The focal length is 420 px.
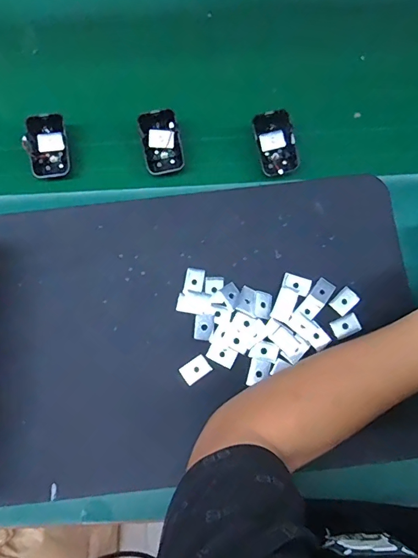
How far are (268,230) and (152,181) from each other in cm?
14.3

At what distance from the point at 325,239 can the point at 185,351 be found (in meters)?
0.196

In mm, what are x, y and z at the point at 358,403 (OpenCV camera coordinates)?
(113, 94, 321)

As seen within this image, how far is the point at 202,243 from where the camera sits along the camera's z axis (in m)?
0.465

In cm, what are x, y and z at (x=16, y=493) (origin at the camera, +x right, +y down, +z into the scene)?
(-18.5, 20.6, 40.8)

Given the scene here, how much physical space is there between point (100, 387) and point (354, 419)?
0.829 feet

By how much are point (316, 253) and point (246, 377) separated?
153 mm

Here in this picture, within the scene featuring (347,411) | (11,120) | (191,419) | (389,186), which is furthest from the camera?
(11,120)

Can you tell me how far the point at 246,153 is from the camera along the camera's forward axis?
19.59 inches

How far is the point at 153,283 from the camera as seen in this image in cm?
45.8

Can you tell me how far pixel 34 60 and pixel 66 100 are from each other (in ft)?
0.254

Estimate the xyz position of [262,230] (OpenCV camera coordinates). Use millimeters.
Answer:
(59, -53, 469)

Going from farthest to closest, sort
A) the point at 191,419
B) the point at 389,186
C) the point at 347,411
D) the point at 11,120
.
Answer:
1. the point at 11,120
2. the point at 389,186
3. the point at 191,419
4. the point at 347,411

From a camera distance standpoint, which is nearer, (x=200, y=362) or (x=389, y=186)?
(x=200, y=362)

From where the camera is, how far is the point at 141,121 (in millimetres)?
483

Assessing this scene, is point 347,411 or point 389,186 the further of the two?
point 389,186

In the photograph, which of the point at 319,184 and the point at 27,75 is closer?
the point at 319,184

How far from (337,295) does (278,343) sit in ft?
0.265

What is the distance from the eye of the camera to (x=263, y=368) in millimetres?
430

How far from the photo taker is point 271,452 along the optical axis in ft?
1.026

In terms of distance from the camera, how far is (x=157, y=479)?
1.366ft

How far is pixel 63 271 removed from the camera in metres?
0.461

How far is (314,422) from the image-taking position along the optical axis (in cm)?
32.1
